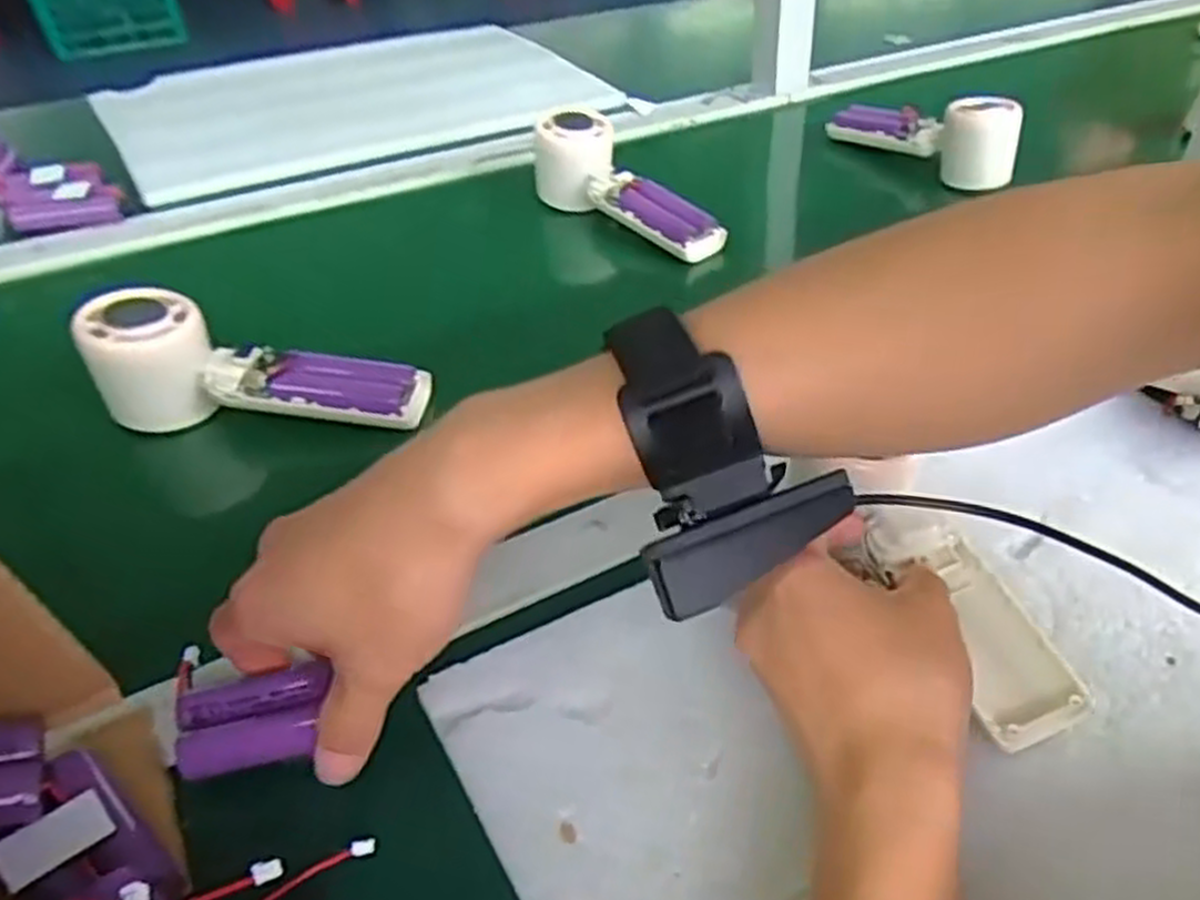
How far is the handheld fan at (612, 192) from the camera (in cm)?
63.5
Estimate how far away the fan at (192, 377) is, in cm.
45.7
